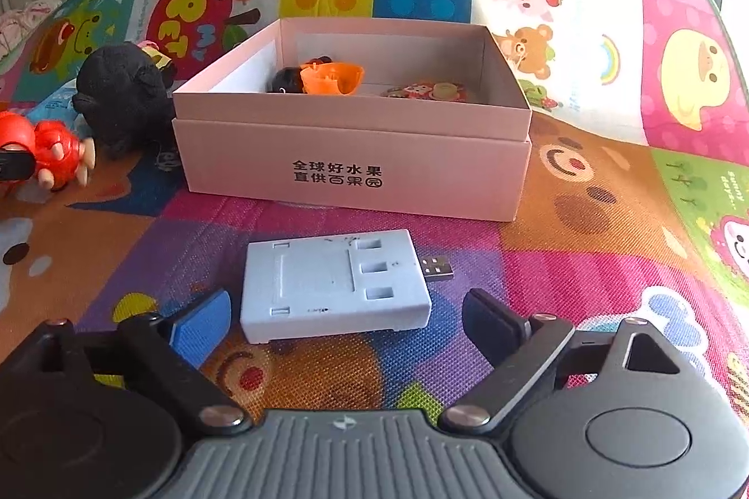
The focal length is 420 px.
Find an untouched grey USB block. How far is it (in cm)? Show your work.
Location: (334, 287)
Opposite edges: (242, 294), (424, 277)
Apparent size = sqrt((424 - 242)^2 + (294 - 277)^2) = 183 px
Actual size: about 7.6 cm
Distance = focal length * actual size / apparent size = 420 * 7.6 / 183 = 17.4 cm
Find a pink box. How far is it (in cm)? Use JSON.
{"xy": [350, 174], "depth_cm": 22.4}
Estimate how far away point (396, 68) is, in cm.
37.1
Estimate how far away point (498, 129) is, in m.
0.195
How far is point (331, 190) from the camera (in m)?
0.232
